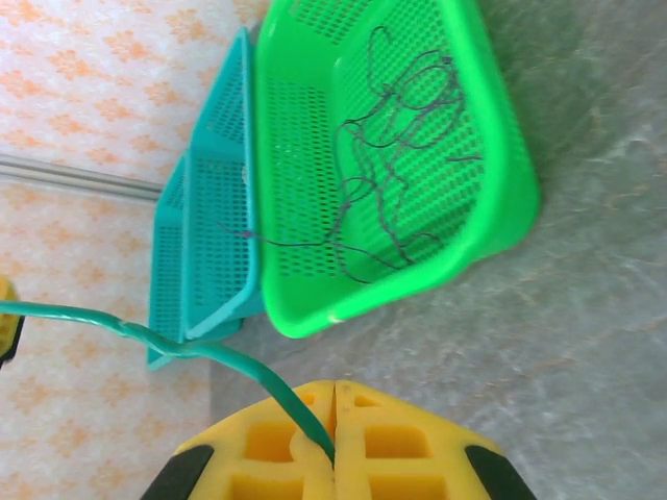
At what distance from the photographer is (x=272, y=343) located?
571 mm

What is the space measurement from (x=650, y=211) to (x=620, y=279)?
40 millimetres

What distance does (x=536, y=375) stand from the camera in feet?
0.850

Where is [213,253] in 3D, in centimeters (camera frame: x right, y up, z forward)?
(-18.9, -1.1, 61.9)

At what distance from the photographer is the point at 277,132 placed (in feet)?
1.455

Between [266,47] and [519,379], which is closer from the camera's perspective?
[519,379]

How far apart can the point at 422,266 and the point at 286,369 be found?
0.363 m

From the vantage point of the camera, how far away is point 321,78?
0.493 m

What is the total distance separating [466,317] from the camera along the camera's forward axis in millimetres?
309

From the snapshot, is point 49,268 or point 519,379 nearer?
point 519,379

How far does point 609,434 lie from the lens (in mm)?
222

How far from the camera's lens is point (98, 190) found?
82.1 centimetres

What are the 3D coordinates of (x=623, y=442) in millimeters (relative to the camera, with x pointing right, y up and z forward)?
(153, -105, 216)

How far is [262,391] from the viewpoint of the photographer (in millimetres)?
582

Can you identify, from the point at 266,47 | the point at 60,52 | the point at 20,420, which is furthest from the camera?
the point at 20,420

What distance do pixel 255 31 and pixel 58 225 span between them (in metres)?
0.542

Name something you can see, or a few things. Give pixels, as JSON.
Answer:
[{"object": "green-blue cable", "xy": [208, 349]}]

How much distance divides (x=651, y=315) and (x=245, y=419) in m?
0.230
